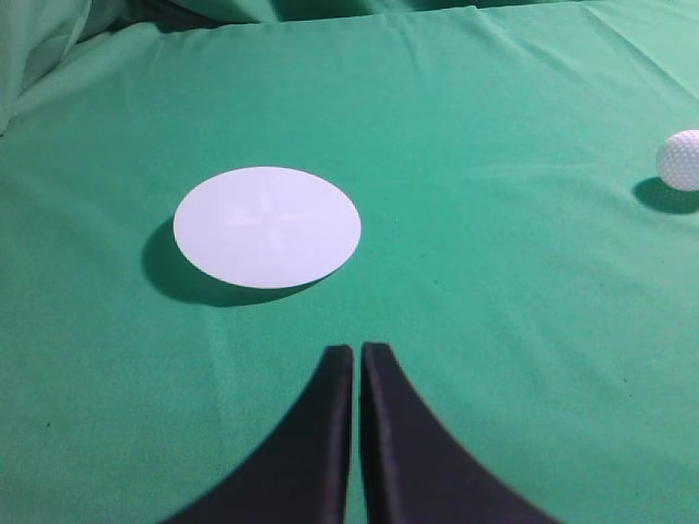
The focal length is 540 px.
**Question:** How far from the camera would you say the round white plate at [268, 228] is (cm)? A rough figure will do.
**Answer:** 34 cm

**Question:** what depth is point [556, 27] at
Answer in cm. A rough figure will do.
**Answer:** 60 cm

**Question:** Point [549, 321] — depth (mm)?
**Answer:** 285 mm

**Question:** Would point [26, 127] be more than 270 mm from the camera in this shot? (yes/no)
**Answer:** yes

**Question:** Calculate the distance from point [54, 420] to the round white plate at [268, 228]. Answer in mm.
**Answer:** 155 mm

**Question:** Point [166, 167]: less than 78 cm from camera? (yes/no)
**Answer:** yes

